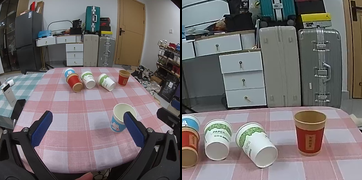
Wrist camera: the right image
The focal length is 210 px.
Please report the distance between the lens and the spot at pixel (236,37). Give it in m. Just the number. 1.745
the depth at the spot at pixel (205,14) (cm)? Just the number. 209.4
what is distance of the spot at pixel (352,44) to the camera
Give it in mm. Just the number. 2281
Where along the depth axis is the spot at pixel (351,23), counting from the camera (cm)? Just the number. 222.4
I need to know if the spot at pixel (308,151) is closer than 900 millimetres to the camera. yes
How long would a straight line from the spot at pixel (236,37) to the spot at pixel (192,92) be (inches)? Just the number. 38.4
